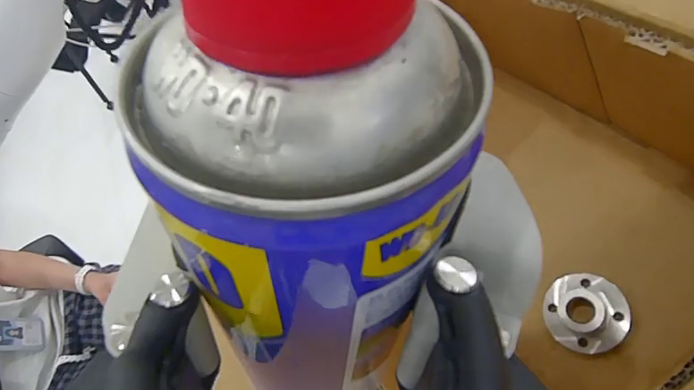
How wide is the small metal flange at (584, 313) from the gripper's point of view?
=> About 60 millimetres
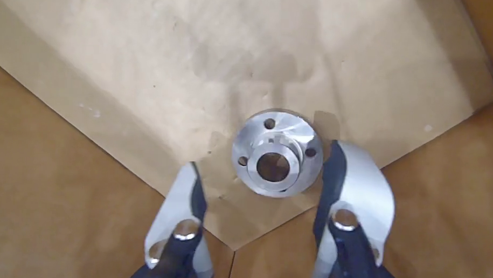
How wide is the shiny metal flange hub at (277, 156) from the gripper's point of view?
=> About 54 millimetres
